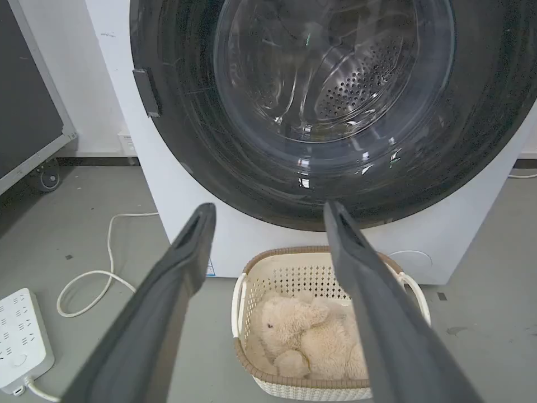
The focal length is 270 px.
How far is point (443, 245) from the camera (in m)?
0.522
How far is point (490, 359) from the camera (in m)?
0.502
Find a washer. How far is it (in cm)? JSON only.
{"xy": [231, 232], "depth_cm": 53.7}
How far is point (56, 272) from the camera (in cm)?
71.0
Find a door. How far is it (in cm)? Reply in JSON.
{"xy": [235, 168], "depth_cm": 41.8}
